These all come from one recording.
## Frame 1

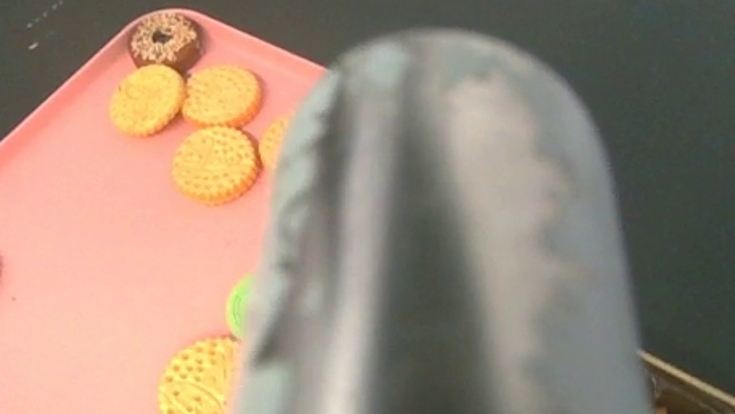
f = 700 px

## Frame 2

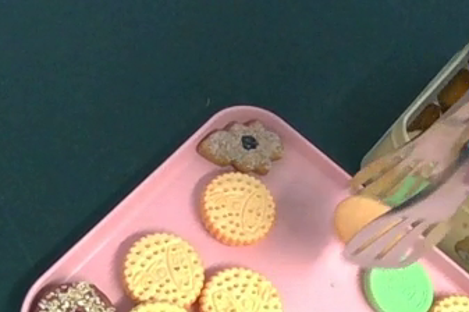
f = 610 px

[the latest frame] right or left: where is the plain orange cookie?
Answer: Left.
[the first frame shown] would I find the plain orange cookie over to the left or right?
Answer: Left.
